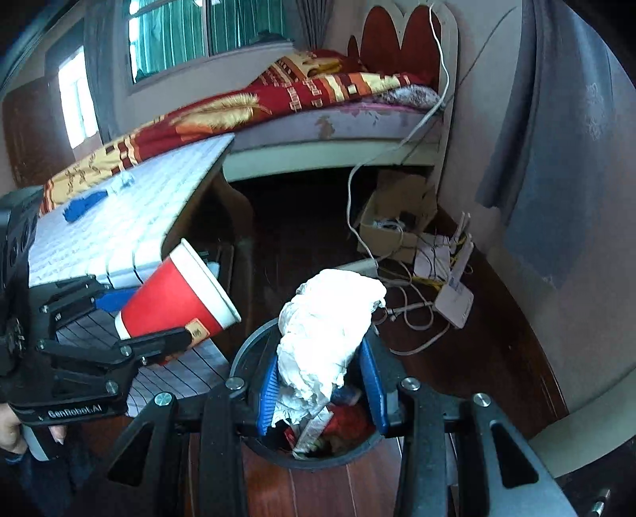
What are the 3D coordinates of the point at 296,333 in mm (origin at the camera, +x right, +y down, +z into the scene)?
(-10, 25, 100)

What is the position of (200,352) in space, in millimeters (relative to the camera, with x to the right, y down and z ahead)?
(-180, 116, 322)

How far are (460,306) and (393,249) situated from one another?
11.00 inches

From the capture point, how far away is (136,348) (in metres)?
0.103

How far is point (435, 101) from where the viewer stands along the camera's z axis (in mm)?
588

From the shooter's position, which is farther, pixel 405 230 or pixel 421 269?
pixel 405 230

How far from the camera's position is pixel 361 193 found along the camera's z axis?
106.6 cm

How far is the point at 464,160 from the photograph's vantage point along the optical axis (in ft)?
2.215

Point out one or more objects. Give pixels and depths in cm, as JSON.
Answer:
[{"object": "bin", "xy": [249, 344], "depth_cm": 34.4}, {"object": "white router", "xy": [453, 298], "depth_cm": 62.1}, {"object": "cup", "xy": [175, 302], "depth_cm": 13.2}, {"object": "crumpled white tissue", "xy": [326, 326], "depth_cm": 10.0}, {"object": "cardboard box", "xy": [397, 211], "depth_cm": 91.0}]

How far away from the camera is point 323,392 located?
9.0cm

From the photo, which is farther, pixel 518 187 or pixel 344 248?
pixel 344 248

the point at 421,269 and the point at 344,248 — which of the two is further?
the point at 344,248

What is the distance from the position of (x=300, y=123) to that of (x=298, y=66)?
89.0 centimetres

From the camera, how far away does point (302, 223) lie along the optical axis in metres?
0.978

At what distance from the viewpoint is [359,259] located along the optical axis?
2.668 ft

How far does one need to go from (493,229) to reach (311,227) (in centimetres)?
67.2

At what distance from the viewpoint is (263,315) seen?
675mm

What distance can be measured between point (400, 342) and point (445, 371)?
0.465ft
